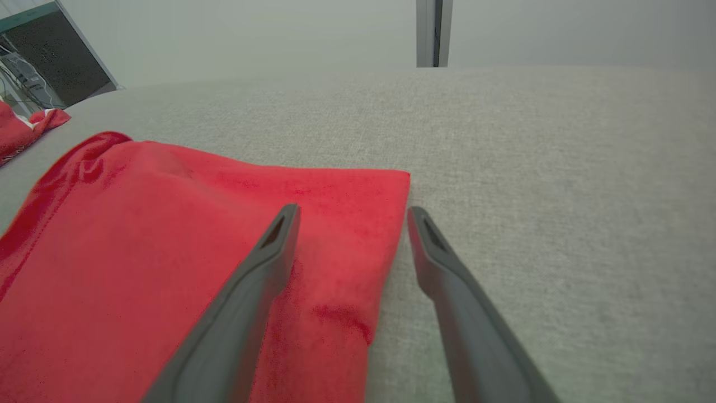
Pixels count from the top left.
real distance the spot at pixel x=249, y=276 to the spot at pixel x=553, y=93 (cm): 26.3
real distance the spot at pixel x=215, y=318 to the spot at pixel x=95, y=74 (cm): 239.8
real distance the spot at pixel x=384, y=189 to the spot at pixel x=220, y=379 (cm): 10.9
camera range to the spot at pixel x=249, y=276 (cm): 7.4
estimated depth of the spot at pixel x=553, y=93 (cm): 21.8
